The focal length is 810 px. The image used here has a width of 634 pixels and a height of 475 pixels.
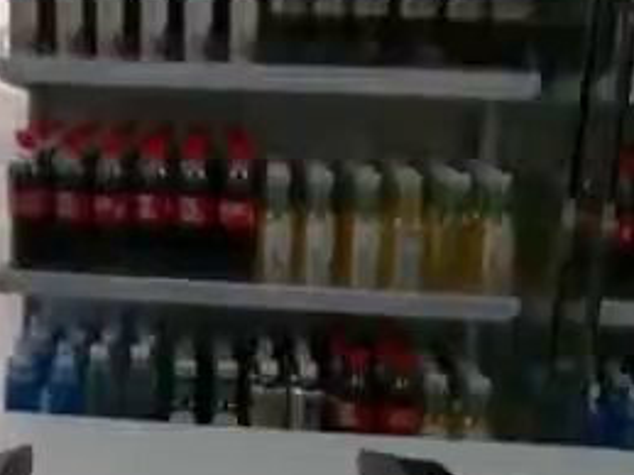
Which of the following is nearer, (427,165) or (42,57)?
(42,57)

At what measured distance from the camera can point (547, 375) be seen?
1.334m

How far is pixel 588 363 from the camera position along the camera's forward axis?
132.0 centimetres

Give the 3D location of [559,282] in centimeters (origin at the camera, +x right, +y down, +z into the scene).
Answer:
(35.4, 7.0, 131.3)

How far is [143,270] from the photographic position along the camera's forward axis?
4.402ft

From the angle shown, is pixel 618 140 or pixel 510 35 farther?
pixel 510 35

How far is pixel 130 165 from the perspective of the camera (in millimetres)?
1364

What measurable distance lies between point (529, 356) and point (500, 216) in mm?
234

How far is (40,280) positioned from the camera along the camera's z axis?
1314mm

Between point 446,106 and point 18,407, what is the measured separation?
103.9 centimetres

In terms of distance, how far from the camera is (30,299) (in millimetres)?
1635

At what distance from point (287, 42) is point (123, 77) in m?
0.283

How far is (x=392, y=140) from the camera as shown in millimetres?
1740

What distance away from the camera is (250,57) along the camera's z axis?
4.465 feet

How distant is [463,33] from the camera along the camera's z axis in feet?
4.667

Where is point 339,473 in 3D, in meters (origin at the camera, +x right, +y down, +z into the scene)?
(0.013, 0.164, 0.568)

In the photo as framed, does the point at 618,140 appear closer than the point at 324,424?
Yes

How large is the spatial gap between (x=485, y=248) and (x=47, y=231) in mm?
741

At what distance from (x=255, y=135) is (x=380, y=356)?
0.525m

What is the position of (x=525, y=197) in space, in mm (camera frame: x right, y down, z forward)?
(331, -65, 1429)

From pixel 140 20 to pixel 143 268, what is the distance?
1.355 feet
